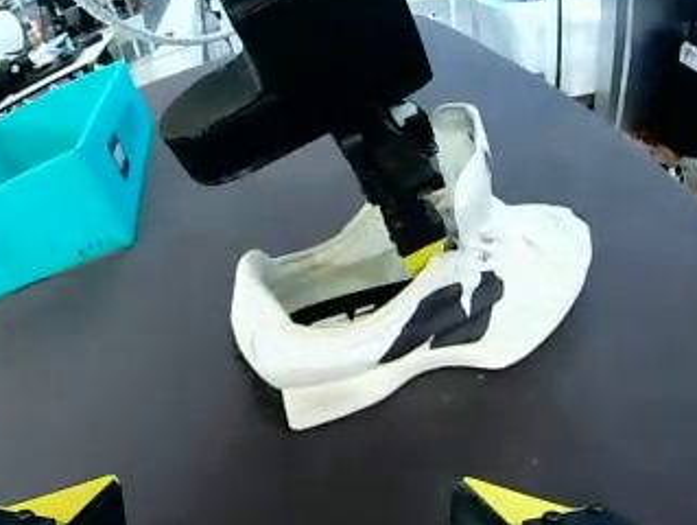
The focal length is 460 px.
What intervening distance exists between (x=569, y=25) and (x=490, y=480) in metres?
2.068

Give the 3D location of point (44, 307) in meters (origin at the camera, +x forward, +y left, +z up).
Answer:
(0.442, 0.342, -0.044)

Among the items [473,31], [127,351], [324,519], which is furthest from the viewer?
[473,31]

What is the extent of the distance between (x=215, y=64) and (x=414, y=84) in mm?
936

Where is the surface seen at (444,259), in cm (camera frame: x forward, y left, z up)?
(27.8, -5.9, 0.3)

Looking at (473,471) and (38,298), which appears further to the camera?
(38,298)

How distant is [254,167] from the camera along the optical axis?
0.602 feet

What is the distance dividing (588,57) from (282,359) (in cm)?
215.4

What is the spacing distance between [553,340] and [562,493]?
122 mm

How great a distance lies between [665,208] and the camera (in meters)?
0.426

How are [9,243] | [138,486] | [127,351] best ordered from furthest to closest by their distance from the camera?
[9,243]
[127,351]
[138,486]

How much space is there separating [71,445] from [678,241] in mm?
604

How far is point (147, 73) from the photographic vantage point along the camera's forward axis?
2.276 metres

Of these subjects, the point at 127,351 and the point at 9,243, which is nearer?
the point at 127,351

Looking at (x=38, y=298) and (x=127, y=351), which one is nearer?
(x=127, y=351)

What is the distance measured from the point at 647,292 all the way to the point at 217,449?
1.257 feet

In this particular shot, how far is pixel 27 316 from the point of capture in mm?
436

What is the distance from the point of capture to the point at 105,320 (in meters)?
0.412

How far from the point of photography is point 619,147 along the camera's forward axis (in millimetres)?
517

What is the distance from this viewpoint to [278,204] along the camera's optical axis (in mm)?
505

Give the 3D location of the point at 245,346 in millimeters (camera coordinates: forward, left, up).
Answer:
(272, 62, -51)

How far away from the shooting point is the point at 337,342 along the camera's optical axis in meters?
0.266

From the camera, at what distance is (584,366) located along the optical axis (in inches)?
12.30
